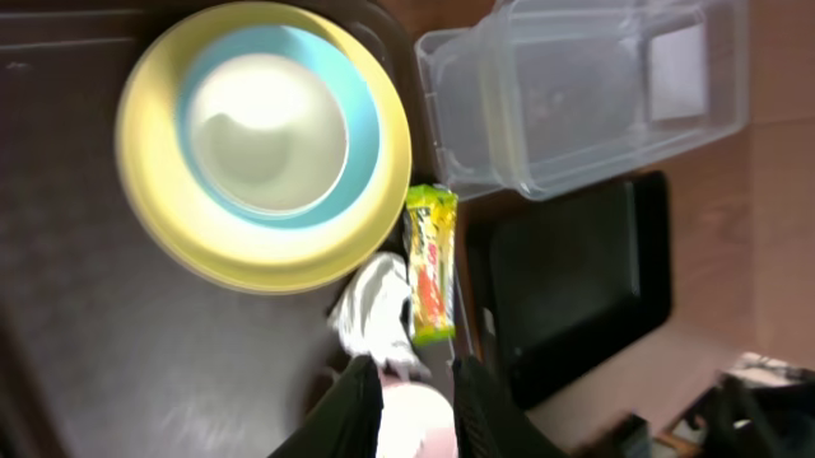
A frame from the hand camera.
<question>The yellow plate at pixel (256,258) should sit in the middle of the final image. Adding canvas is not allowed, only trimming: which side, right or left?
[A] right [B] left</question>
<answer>A</answer>
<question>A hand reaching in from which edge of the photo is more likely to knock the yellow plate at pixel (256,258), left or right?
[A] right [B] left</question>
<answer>B</answer>
